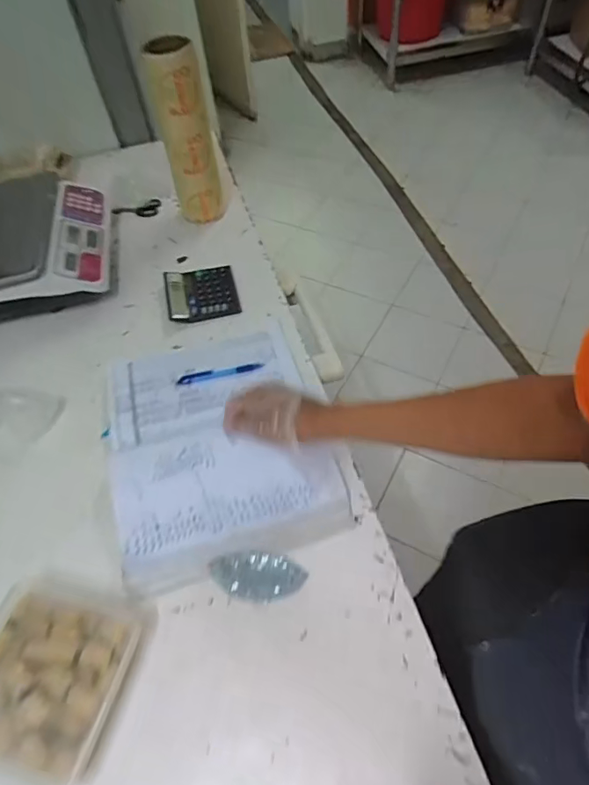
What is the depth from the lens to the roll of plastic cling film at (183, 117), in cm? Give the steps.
Edges: (165, 35), (202, 223)
True size across the line of sight ≈ 34.8 cm
Size in pixels = √((202 − 165)² + (223 − 35)²) = 192 px
Focal length ≈ 490 px
Depth = focal length × true size / size in pixels = 490 × 34.8 / 192 = 88.8 cm
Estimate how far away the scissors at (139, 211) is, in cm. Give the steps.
Edges: (113, 214), (161, 203)
True size across the line of sight ≈ 10.7 cm
Size in pixels = √((161 − 113)² + (214 − 203)²) = 49 px
Depth = focal length × true size / size in pixels = 490 × 10.7 / 49 = 107.0 cm
